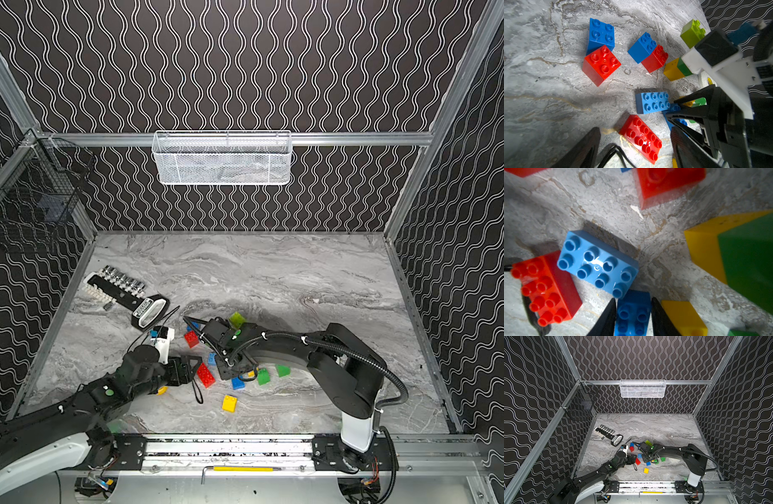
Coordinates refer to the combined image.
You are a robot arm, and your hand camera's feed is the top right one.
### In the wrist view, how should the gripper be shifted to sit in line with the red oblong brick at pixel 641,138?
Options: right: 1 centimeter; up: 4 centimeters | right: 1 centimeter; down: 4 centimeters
right: 1 centimeter; down: 4 centimeters

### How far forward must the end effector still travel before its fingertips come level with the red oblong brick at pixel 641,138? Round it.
2 centimeters.

